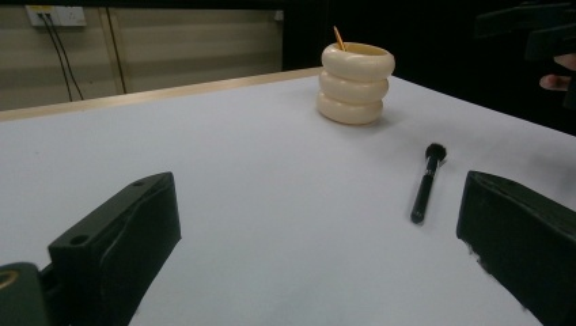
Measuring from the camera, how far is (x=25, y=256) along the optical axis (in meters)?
0.204

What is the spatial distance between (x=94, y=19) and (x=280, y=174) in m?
1.365

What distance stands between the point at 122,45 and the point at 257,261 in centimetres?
147.7

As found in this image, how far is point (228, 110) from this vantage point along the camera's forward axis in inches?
17.14

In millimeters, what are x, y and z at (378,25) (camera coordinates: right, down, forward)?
(349, -535, 1134)

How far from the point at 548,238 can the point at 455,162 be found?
340 millimetres

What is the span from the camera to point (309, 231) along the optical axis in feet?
0.812

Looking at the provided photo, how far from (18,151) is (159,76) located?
1.335m

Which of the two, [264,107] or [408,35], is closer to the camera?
[264,107]

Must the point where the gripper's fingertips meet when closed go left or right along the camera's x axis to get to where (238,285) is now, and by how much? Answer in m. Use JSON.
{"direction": "left", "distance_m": 0.043}

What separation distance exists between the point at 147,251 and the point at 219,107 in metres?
0.392

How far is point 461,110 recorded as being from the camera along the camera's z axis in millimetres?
528

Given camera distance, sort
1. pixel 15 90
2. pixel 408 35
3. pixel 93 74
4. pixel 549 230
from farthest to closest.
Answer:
pixel 93 74
pixel 15 90
pixel 408 35
pixel 549 230

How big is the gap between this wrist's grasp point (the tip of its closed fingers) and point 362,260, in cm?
14.0

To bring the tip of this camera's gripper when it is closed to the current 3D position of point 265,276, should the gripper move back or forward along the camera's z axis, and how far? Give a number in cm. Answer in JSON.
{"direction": "forward", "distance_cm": 9.5}

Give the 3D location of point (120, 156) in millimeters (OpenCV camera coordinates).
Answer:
(-179, -7, 313)

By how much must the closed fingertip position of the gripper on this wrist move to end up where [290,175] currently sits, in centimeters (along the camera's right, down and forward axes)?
(-0.8, 0.6, 19.8)

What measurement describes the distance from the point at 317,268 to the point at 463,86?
95.2 cm

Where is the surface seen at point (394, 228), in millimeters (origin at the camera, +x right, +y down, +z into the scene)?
(94, 58, 260)

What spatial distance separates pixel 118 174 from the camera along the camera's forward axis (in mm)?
288

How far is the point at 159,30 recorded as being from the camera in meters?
1.410

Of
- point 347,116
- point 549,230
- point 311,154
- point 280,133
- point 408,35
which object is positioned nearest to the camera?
point 549,230

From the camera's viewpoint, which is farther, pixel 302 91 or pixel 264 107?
pixel 302 91

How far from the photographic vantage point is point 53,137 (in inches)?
13.00

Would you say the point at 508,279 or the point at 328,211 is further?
the point at 328,211

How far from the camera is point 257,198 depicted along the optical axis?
277mm

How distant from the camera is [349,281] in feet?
0.689
